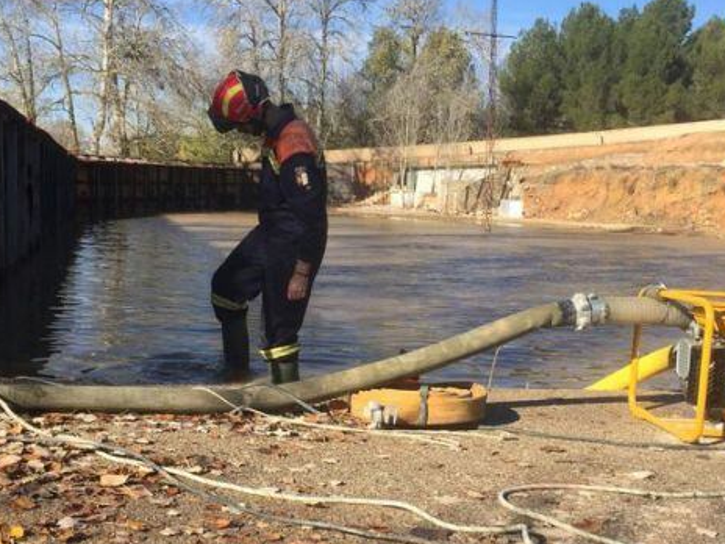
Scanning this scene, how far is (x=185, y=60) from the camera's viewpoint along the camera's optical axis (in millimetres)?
53146

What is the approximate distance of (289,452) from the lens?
15.7 ft

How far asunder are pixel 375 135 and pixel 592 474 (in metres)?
67.0

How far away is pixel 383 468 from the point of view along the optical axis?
460cm

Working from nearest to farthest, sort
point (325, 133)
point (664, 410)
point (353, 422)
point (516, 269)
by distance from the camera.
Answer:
point (353, 422), point (664, 410), point (516, 269), point (325, 133)

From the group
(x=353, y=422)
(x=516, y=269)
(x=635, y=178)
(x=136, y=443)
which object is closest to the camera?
(x=136, y=443)

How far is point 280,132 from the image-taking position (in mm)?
5865

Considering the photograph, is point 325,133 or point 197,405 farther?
point 325,133

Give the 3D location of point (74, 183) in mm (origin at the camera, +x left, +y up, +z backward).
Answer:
(10965, 3357, -35911)

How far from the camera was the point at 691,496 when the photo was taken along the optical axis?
4.36m

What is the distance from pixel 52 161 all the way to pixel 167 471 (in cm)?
2239

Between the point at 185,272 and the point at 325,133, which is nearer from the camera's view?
the point at 185,272

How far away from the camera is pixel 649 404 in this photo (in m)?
6.60

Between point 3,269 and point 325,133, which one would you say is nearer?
point 3,269

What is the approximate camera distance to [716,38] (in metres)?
78.3

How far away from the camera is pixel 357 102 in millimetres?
71745

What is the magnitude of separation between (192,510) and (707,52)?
74.2 m

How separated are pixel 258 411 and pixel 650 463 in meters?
2.14

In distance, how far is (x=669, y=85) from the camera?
232 feet

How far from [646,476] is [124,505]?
253cm

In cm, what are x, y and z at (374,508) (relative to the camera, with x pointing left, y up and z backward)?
(-5, -99, -399)

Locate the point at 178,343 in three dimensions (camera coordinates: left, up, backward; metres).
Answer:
(1.81, -0.70, -9.32)

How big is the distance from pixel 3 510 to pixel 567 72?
248ft
